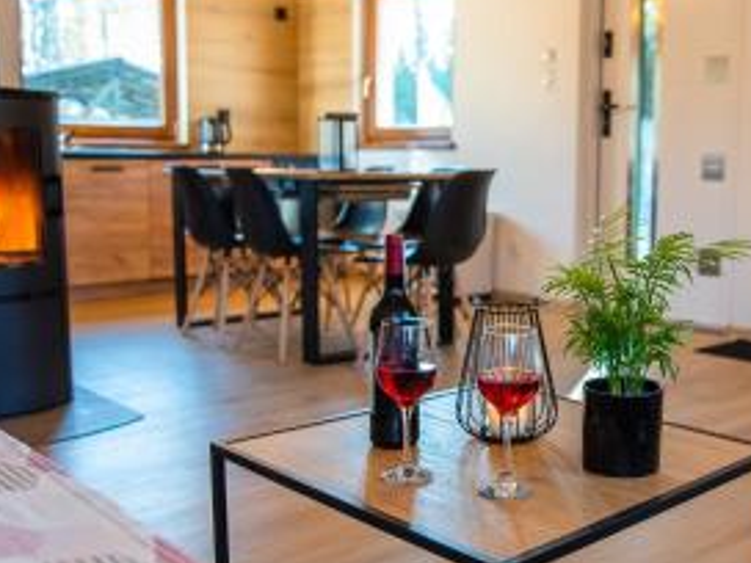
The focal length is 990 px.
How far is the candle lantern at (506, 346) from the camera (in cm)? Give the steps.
Edges: (497, 298), (497, 442)
Physical size ≈ 22.4 cm
Size in pixels = 442 − 298 = 144 px
Distance from the camera = focal length × physical size / size in pixels = 990 × 22.4 / 144 = 154.0 cm
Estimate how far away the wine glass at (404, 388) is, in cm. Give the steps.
Edges: (406, 315), (406, 483)
Physical size ≈ 22.8 cm
Size in pixels = 483 − 315 = 168 px
Distance from the camera = focal length × physical size / size in pixels = 990 × 22.8 / 168 = 134.4 cm
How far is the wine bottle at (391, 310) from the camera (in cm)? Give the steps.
Edges: (391, 234), (394, 449)
Physical size ≈ 33.8 cm
Size in pixels = √((394 − 391)² + (449 − 234)²) = 215 px
Distance from the camera = focal length × physical size / size in pixels = 990 × 33.8 / 215 = 155.6 cm
